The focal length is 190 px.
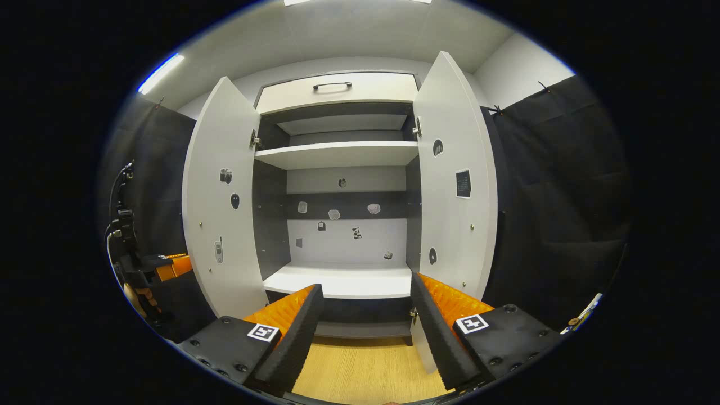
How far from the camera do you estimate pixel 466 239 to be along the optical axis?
0.165 meters

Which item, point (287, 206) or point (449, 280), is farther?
point (287, 206)

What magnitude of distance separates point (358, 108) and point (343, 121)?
90 millimetres

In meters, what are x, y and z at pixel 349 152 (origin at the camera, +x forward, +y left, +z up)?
(0.368, 0.025, 0.132)

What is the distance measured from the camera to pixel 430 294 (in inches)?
4.10

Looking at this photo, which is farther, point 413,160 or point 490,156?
point 413,160

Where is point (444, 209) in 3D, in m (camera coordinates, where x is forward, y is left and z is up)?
(0.227, -0.114, -0.004)

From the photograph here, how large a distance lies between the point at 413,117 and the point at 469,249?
1.115ft

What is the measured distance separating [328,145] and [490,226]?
31.1cm

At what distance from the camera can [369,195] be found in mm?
526

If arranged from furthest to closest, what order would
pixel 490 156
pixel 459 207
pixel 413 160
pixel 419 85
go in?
pixel 413 160 > pixel 419 85 > pixel 459 207 > pixel 490 156

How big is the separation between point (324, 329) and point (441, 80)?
64.2 centimetres

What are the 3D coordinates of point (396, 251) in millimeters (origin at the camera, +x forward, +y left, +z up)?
(538, -109, -157)

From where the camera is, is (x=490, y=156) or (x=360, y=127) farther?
(x=360, y=127)

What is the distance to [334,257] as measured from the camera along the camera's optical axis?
1.746 ft

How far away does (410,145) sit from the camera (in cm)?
32.4

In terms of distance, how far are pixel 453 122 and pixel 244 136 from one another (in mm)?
369

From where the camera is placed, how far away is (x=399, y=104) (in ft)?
1.057

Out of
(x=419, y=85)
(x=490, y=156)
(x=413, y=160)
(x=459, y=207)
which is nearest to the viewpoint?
(x=490, y=156)

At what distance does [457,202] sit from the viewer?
0.613ft

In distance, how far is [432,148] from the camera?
0.251 meters

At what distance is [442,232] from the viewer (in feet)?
0.755

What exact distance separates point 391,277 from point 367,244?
0.469 ft
